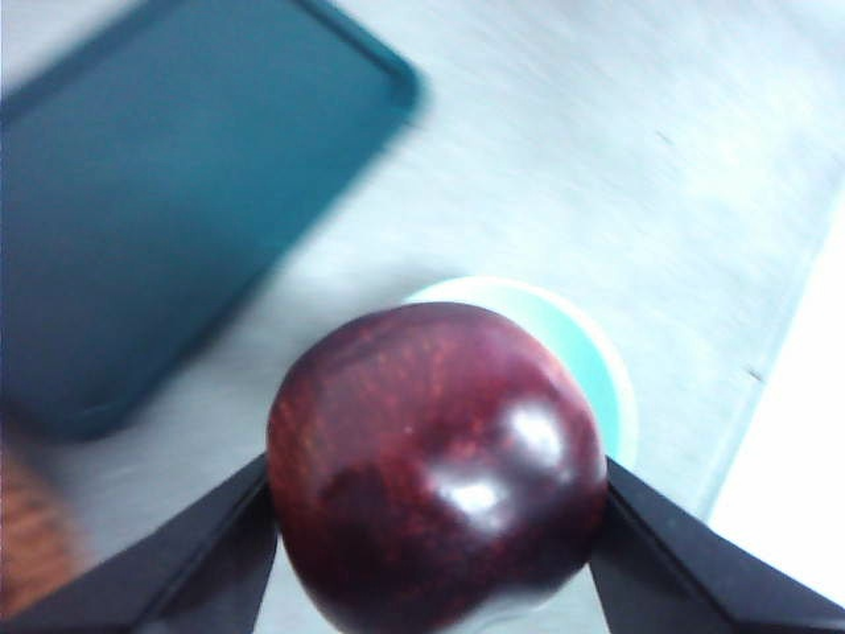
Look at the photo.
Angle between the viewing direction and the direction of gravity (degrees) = 22°
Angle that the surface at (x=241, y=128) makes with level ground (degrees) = 0°
